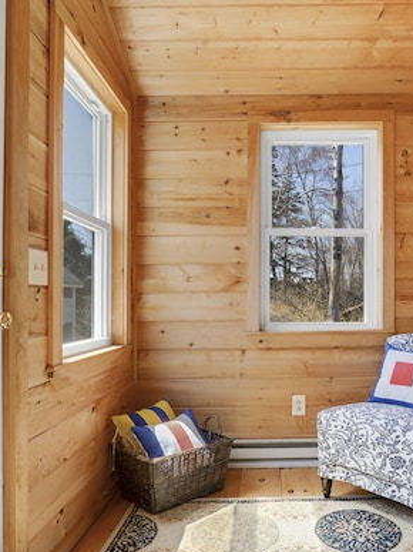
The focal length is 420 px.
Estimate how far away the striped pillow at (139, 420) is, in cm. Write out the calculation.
Endpoints: (116, 434), (175, 415)
Real size ≈ 30.8 cm
Size in the image = √((175 − 116)² + (434 − 415)²) = 62 px
Distance from the camera = focal length × real size ÷ size in the image = 420 × 30.8 ÷ 62 = 208.6 cm
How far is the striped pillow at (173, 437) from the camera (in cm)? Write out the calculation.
Endpoints: (139, 446), (198, 427)
Real size ≈ 29.3 cm
Size in the image = √((198 − 139)² + (446 − 427)²) = 62 px
Distance from the camera = focal length × real size ÷ size in the image = 420 × 29.3 ÷ 62 = 198.5 cm
